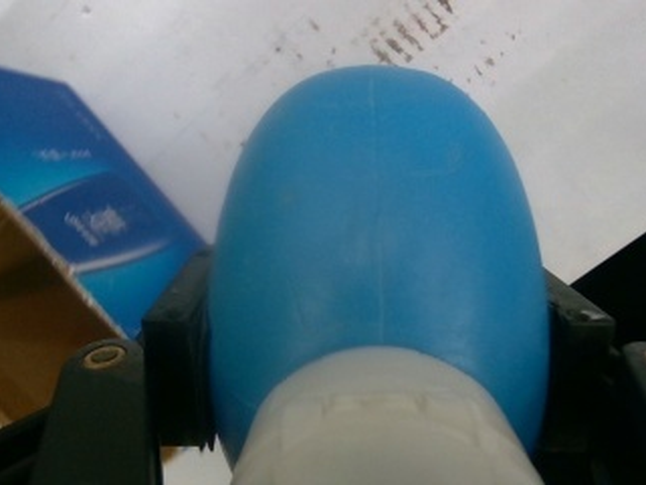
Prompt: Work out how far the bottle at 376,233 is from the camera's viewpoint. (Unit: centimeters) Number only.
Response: 7.0

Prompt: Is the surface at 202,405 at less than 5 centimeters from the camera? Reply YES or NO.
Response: NO

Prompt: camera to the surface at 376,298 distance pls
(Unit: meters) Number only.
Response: 0.067

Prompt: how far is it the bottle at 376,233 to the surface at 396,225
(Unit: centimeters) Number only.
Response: 0.4

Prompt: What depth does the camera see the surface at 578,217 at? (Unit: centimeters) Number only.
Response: 35.2

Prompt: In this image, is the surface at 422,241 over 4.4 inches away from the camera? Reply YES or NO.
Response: NO

